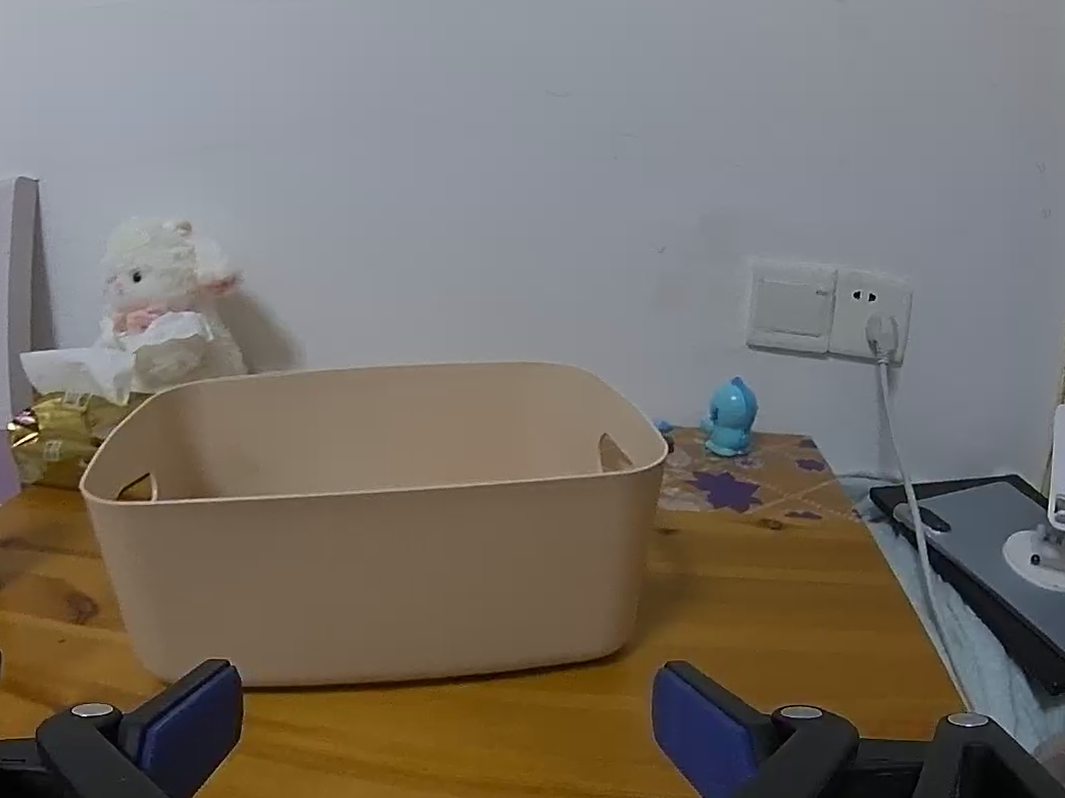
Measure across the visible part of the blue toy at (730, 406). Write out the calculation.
True size ≈ 7.1 cm
Edge pixels: (721, 455), (737, 377)
Size in pixels = √((737 − 721)² + (455 − 377)²) = 80 px
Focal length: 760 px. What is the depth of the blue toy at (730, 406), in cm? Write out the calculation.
Depth = focal length × true size / size in pixels = 760 × 7.1 / 80 = 67.5 cm
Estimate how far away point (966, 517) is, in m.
0.60
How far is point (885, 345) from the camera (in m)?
0.64
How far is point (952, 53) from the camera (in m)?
0.53
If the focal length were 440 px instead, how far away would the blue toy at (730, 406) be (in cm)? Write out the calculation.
Depth = focal length × true size / size in pixels = 440 × 7.1 / 80 = 39.0 cm
